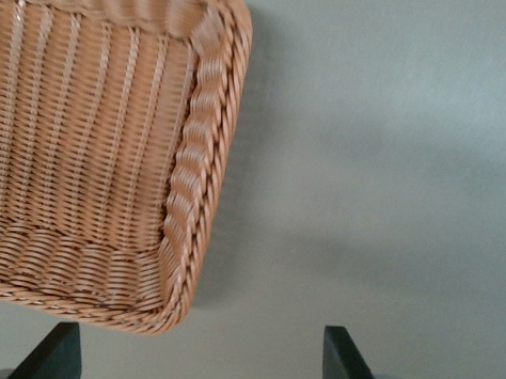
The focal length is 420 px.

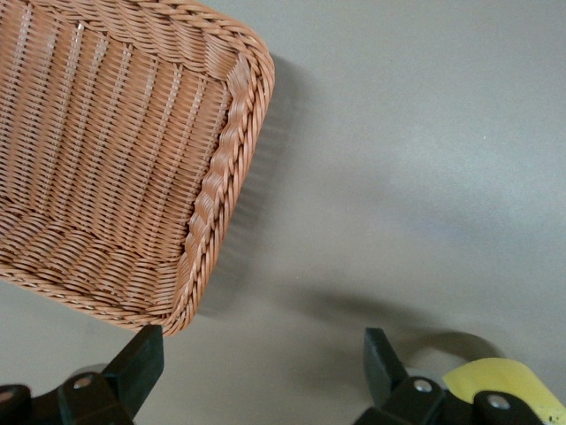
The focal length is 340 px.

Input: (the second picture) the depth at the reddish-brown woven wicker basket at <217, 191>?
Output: The depth of the reddish-brown woven wicker basket at <217, 191> is 9.6 inches.
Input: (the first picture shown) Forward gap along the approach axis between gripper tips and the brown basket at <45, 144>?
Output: Ignoring sideways offset, the brown basket at <45, 144> is ahead of the fingertips along the gripper's axis by 6.6 inches.
